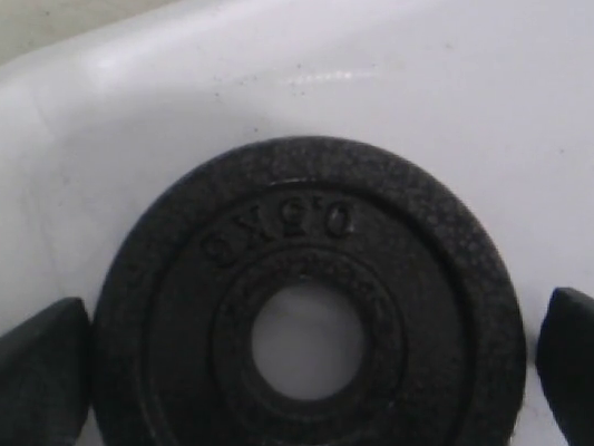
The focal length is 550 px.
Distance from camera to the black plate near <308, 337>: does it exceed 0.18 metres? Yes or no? no
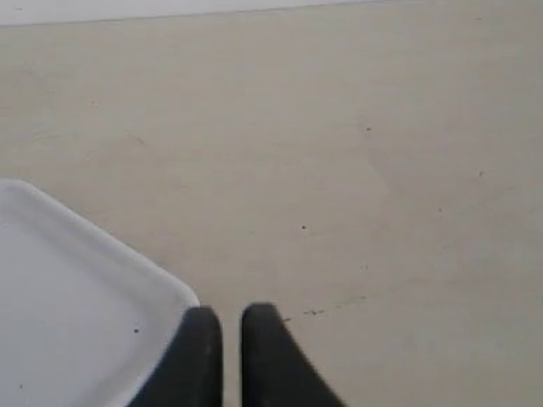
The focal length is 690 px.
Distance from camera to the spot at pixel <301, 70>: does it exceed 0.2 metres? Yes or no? yes
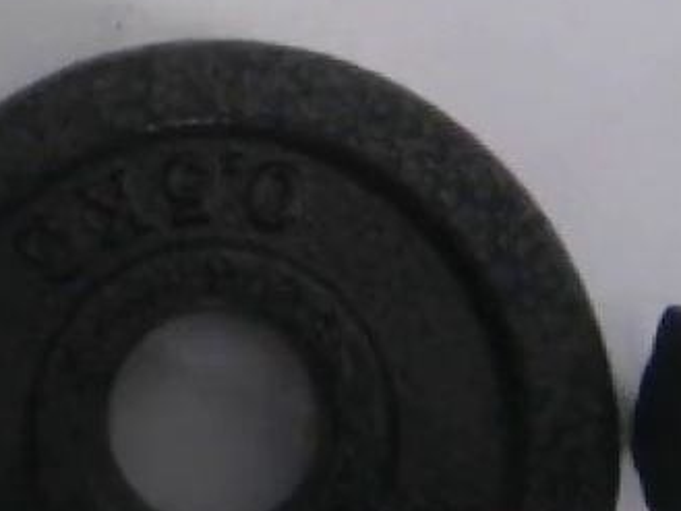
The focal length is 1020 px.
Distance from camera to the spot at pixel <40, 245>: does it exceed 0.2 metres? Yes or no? no
